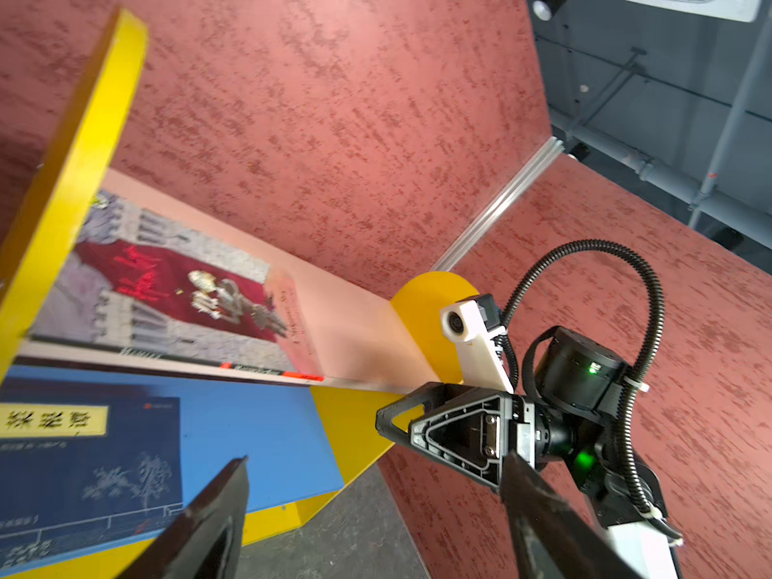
<question>Sideways adjustment for the yellow label near (9, 420)?
[1] left 339 mm
[2] right 339 mm</question>
<answer>1</answer>
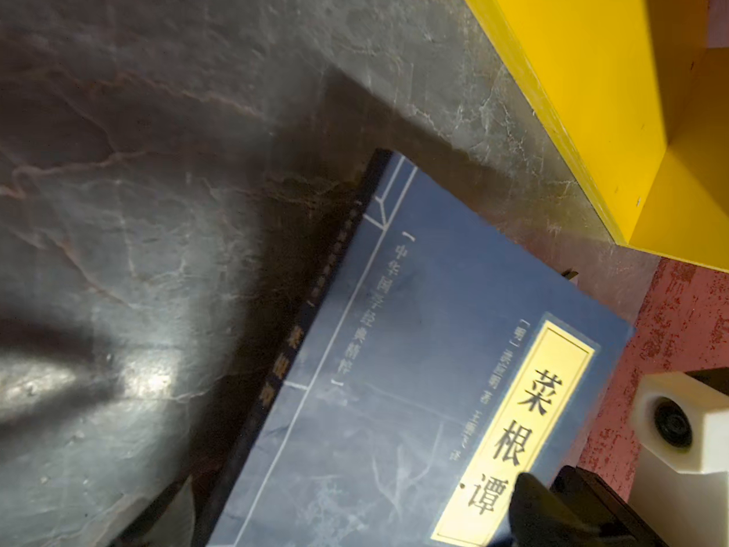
<question>Sideways adjustment for the yellow label near (556, 362)?
[1] right 86 mm
[2] left 86 mm</question>
<answer>1</answer>
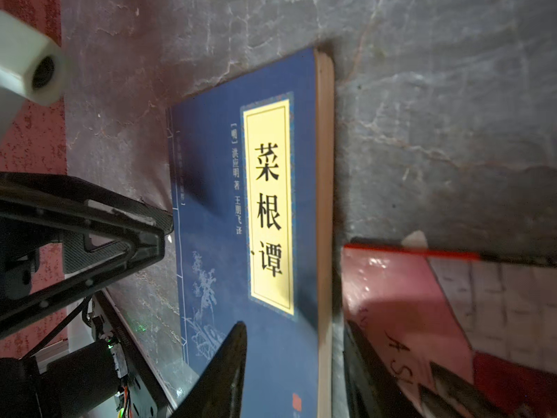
<question>Sideways adjustment for the book near (526, 328)?
[1] left 70 mm
[2] right 70 mm</question>
<answer>2</answer>
